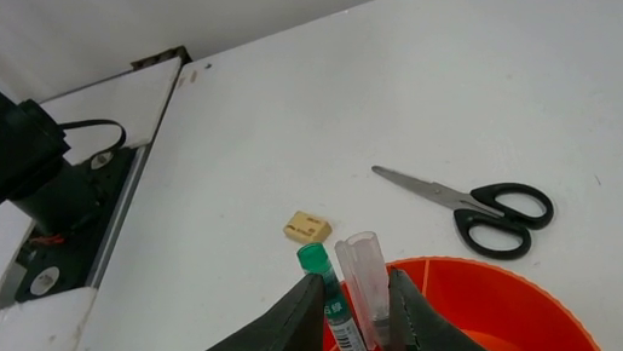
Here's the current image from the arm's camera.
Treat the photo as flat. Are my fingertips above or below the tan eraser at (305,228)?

The fingertips appear below the tan eraser at (305,228) in the photo.

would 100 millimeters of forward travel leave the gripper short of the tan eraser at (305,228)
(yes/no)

Yes

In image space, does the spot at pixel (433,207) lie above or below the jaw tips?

The spot at pixel (433,207) appears above the jaw tips in the image.

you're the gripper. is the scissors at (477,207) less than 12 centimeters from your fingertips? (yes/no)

No

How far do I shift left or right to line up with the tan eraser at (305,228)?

Just about 1.9 inches left.

